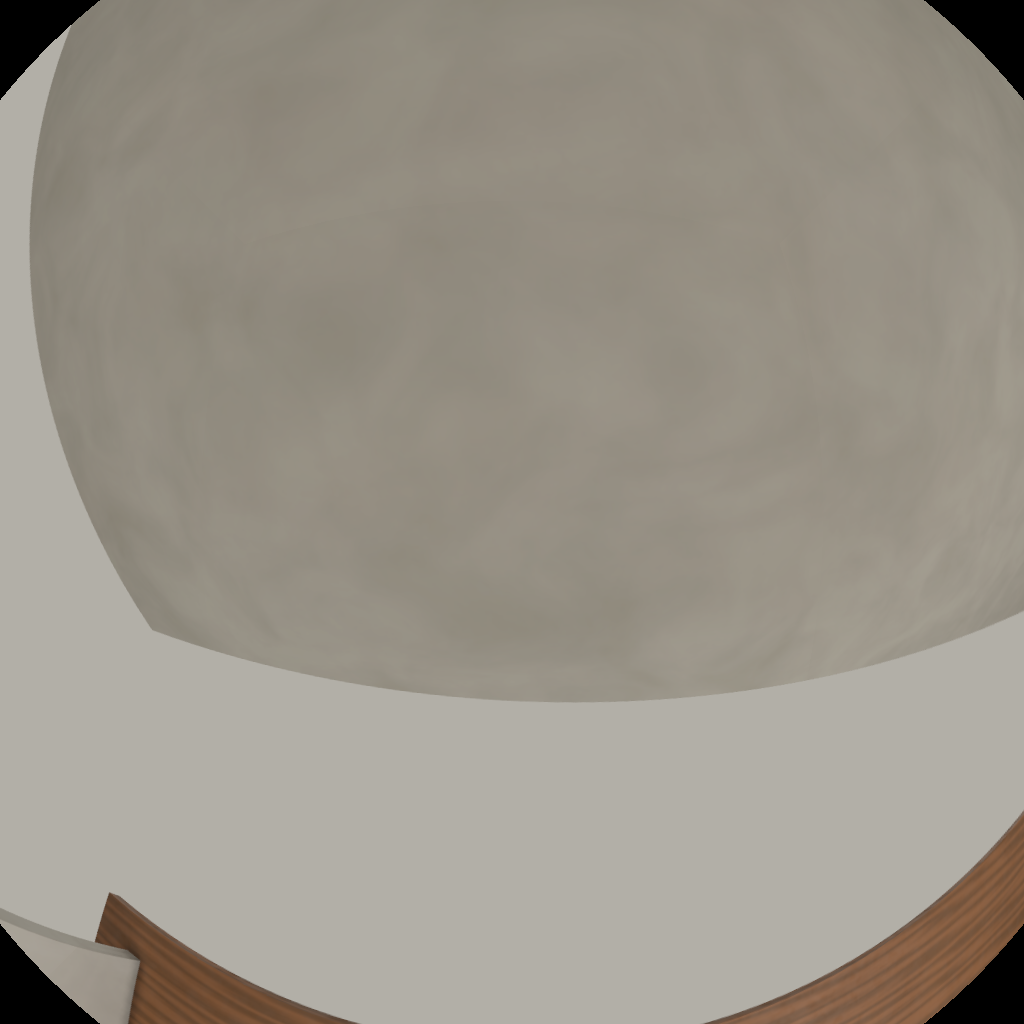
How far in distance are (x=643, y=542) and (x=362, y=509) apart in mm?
601

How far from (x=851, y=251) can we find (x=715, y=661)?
1.120 meters

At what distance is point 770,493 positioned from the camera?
72.9 cm

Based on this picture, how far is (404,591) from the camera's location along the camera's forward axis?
91.9cm

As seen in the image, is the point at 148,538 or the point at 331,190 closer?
the point at 331,190

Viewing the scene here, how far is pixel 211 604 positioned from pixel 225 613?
61mm

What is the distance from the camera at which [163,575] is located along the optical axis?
0.993 meters

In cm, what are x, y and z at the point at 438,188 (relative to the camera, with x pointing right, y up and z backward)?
(-11.7, 51.4, -47.5)

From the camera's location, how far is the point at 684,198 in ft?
1.499

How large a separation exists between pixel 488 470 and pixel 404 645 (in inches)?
23.35

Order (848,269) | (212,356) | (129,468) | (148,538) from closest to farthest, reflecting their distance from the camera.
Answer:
(848,269), (212,356), (129,468), (148,538)

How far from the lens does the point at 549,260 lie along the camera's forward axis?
537 millimetres

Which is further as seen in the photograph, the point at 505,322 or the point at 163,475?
the point at 163,475

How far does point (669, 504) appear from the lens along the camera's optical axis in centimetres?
75.8

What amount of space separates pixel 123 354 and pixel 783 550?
5.670ft

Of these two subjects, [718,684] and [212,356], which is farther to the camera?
[718,684]

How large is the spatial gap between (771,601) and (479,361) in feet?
3.089

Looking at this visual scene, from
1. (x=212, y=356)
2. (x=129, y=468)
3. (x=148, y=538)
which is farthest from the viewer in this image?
(x=148, y=538)

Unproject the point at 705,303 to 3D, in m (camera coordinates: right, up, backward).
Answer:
(0.327, 0.352, -0.550)

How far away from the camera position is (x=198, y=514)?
0.839 meters

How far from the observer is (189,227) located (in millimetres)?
465

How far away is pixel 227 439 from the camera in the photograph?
0.722 m

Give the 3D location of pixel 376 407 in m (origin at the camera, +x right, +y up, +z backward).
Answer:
(-0.249, 0.192, -0.682)
